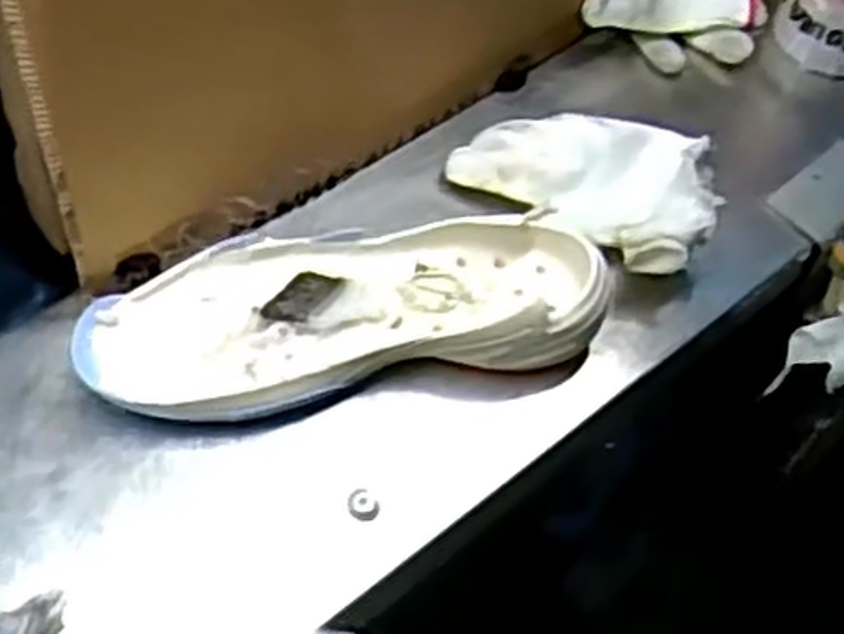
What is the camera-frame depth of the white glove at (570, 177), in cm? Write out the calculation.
Edges: (445, 161), (717, 212)
Physical span across the view ≈ 17.0 cm
Apparent span = √((717 - 445)² + (212 - 161)²) = 277 px
Focal length ≈ 1200 px
Depth = focal length × physical span / apparent span = 1200 × 17.0 / 277 = 73.6 cm
